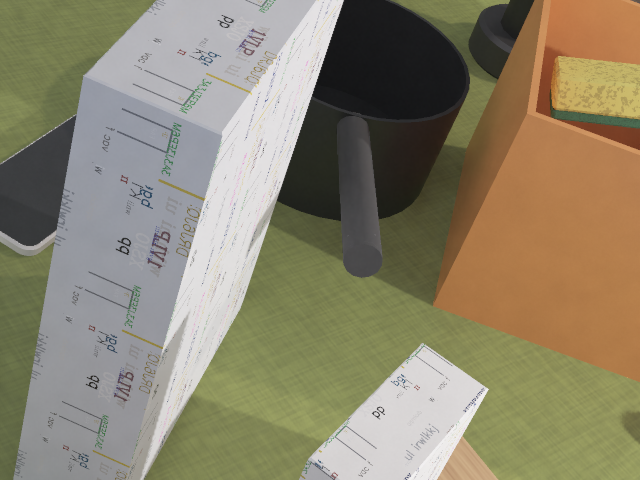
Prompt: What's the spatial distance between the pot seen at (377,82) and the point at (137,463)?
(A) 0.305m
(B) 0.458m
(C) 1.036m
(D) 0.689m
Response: (B)

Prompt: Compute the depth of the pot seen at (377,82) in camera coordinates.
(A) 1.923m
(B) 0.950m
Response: (B)

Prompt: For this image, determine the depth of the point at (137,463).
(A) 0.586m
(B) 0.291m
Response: (A)

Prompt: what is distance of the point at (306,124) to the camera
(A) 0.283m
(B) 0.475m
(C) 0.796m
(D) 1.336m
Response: (C)

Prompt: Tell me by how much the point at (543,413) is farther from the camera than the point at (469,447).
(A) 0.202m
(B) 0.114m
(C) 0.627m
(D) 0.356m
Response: (B)

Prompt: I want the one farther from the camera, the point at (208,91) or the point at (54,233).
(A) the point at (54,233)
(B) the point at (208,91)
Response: (A)

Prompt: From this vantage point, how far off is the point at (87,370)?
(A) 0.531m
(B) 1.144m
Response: (A)

